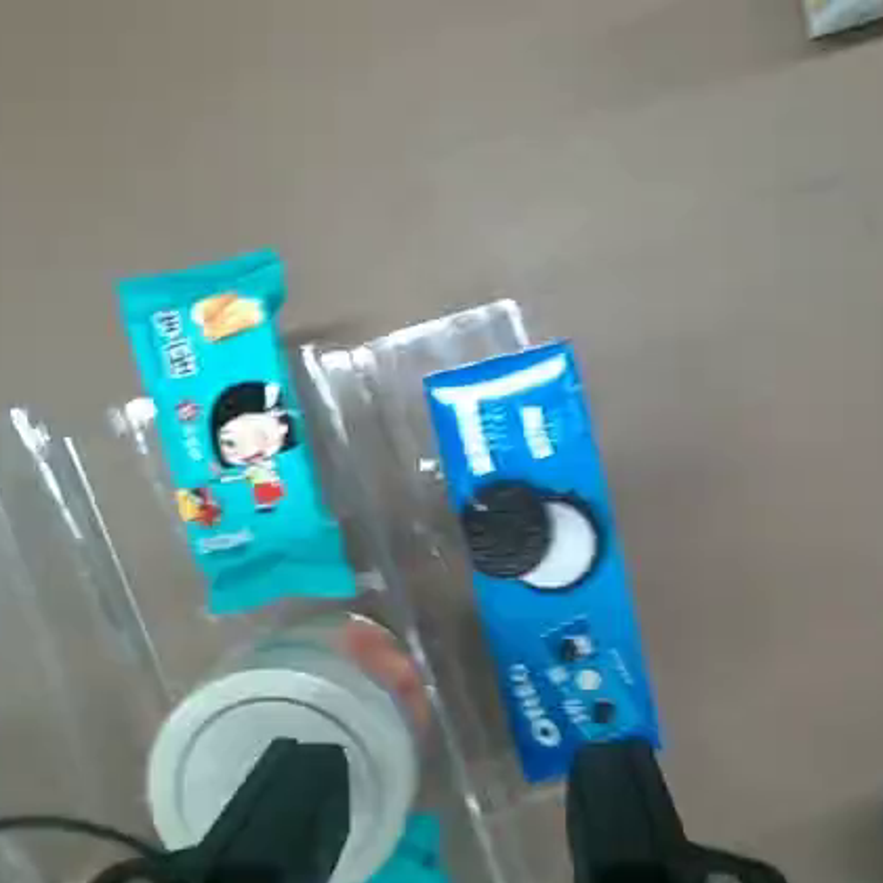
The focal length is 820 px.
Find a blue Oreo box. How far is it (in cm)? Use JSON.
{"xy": [509, 415], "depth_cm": 31.9}
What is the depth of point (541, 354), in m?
0.316
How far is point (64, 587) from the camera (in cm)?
40.3
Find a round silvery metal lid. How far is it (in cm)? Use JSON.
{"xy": [307, 694], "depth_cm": 24.1}
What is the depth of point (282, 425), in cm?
27.4
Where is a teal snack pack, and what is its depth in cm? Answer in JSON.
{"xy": [265, 541], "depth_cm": 28.0}
